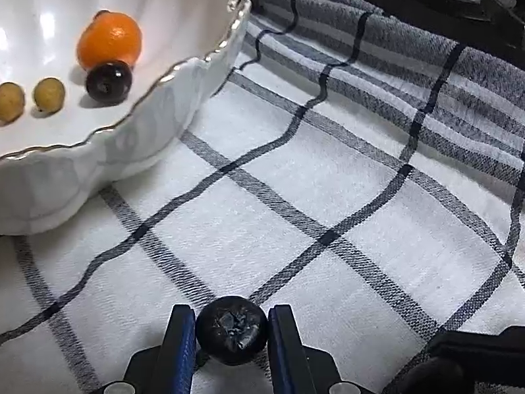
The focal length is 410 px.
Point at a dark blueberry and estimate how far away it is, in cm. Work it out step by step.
Position in the image: (229, 325)
Opposite edges: (205, 306), (258, 351)
Apparent span = sqrt((258 - 205)^2 + (351 - 306)^2) = 70 px
Physical span ≈ 2.2 cm
Distance = focal length * physical span / apparent span = 410 * 2.2 / 70 = 12.9 cm
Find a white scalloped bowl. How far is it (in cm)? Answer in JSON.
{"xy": [31, 171], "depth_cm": 11.2}
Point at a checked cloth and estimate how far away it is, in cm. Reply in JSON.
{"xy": [375, 177], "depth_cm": 18.2}
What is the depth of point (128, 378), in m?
0.09
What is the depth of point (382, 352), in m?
0.13
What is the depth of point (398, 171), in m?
0.18
